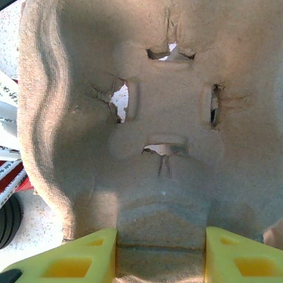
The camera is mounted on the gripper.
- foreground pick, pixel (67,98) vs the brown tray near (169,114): pixel (67,98)
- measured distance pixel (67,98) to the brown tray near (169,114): 5.5 cm
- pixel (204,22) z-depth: 10.9 cm
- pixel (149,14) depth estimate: 11.0 cm
